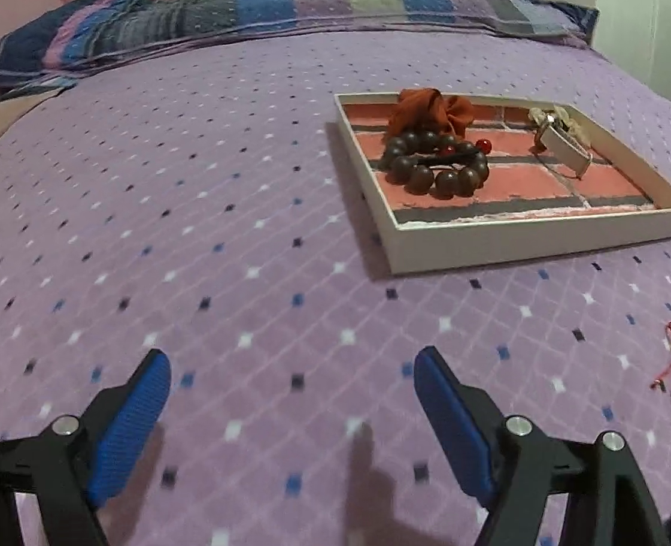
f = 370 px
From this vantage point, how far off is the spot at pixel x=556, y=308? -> 19.3 centimeters or so.
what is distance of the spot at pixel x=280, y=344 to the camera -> Maybe 18.3 centimeters.
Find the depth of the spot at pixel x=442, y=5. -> It's 87.0 centimeters away.
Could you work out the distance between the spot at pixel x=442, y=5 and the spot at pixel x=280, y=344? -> Looks like 114.3 centimeters.
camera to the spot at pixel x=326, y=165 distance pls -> It's roughly 31.4 centimeters from the lens.
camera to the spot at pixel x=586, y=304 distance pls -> The camera is 19.3 centimeters from the spot at pixel x=586, y=304.
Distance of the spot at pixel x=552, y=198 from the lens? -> 27.9 centimeters, roughly.
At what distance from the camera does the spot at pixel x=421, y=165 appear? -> 28.7 centimeters or so.
